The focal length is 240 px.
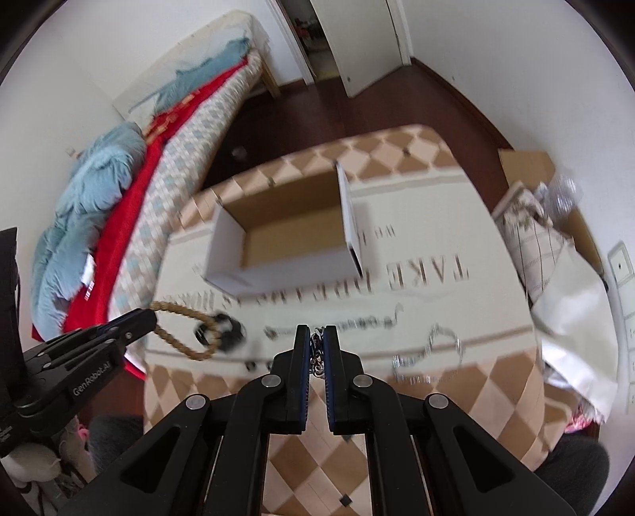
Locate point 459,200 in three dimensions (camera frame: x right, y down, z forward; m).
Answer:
(0.198, -0.095, 0.286)

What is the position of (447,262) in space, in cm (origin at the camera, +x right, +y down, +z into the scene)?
(15.4, -0.9, 25.7)

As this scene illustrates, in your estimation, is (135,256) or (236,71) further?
(236,71)

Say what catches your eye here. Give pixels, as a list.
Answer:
- silver necklace (432, 353)
- black fitness band (227, 332)
- thin chain (357, 322)
- thick silver chain bracelet (317, 353)

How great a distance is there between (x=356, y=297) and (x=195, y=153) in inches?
28.67

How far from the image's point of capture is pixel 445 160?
0.321 m

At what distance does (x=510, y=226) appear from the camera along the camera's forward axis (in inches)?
18.89

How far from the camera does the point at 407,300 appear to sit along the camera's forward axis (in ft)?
0.837

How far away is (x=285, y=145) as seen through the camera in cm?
128.2

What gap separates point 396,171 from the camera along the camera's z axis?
0.341 metres

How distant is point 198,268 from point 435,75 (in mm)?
1882

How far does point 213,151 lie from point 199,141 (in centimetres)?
6.8

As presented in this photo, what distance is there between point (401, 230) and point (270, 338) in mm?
212

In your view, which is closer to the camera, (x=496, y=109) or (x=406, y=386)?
(x=406, y=386)

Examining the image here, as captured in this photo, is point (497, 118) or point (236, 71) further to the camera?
point (236, 71)

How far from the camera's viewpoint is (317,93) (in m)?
1.530

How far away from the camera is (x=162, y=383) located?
310 millimetres

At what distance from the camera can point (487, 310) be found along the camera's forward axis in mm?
218
